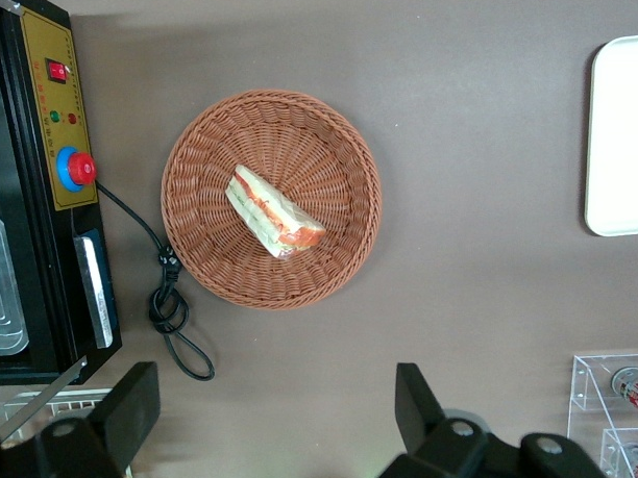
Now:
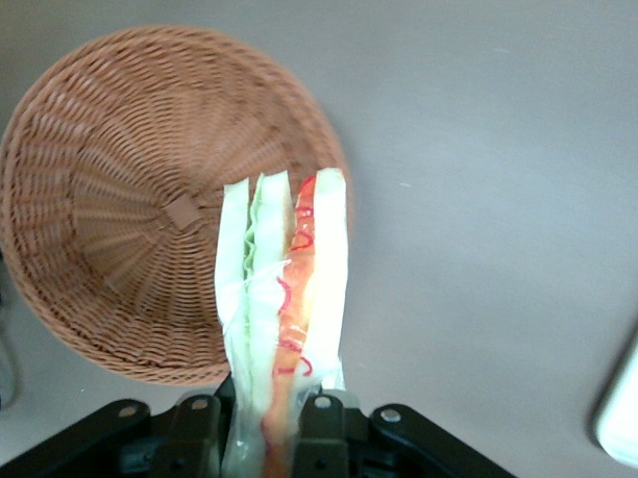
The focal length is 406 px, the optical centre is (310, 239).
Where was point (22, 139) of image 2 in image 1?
[171, 198]
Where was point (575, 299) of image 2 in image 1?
[537, 147]
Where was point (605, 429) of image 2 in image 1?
[593, 221]
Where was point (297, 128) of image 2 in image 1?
[318, 122]
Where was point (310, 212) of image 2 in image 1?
moved
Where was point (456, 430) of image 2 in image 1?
[498, 265]
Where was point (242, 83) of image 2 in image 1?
[276, 111]
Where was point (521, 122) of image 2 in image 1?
[451, 53]
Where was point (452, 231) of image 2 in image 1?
[438, 140]
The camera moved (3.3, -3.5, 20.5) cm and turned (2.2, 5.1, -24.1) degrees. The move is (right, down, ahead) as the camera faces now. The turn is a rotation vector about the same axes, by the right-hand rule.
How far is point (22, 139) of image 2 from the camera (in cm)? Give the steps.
Match in image 1: (171, 198)
Lens distortion: small
With the camera's turn undone = (171, 198) rotated by (-2.2, -5.1, 24.1) degrees = (158, 150)
Disparity in x = 158 - 22 = 136 px
Pixels from centre = 158 - 310 = -152 px
Depth = (focal length · move right - pixels from centre · move ahead) / disparity = (406 · 3.3 - (-152) · 20.5) / 136 = (1339.8 - (-3116)) / 136 = 4455.8 / 136 = 32.8 cm
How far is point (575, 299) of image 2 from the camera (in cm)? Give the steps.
Match in image 1: (537, 147)
Lens distortion: small
With the camera's turn undone = (537, 147) rotated by (-2.2, -5.1, 24.1) degrees = (505, 255)
Disparity in x = 505 - 575 = -70 px
Pixels from centre = 505 - 310 = 195 px
Depth = (focal length · move right - pixels from centre · move ahead) / disparity = (406 · 3.3 - 195 · 20.5) / (-70) = (1339.8 - 3997.5) / (-70) = -2657.7 / (-70) = 38.0 cm
